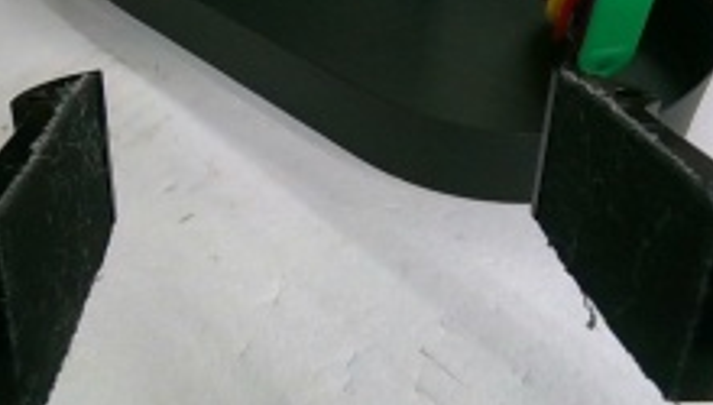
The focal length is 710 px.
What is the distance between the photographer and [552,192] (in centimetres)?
11.7

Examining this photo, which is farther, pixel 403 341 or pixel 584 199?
pixel 403 341

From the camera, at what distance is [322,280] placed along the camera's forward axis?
0.677 ft

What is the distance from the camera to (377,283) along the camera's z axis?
0.679 feet

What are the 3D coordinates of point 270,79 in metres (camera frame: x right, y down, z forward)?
(-0.032, -0.045, 0.253)

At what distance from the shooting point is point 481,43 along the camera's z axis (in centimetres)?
29.1

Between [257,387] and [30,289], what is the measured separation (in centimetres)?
11.1

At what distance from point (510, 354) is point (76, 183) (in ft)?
0.434

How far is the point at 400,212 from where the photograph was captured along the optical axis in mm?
227

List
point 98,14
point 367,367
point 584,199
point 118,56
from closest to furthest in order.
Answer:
1. point 584,199
2. point 367,367
3. point 118,56
4. point 98,14

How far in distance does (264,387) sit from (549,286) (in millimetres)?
85

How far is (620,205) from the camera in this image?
9.6 centimetres

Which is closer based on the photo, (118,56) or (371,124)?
(371,124)

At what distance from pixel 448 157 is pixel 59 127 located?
0.149m

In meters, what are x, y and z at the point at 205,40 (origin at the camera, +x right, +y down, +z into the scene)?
(-0.059, -0.064, 0.268)

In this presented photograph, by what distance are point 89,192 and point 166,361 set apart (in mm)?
95

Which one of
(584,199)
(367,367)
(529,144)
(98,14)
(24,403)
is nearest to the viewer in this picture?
(24,403)

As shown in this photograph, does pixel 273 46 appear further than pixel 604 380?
Yes

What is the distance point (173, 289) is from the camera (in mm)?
201

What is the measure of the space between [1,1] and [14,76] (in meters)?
0.064

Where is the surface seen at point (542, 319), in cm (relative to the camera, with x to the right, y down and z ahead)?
(5.0, 3.1, 20.1)

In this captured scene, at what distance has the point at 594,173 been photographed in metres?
0.102

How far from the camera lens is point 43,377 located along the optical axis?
0.269ft
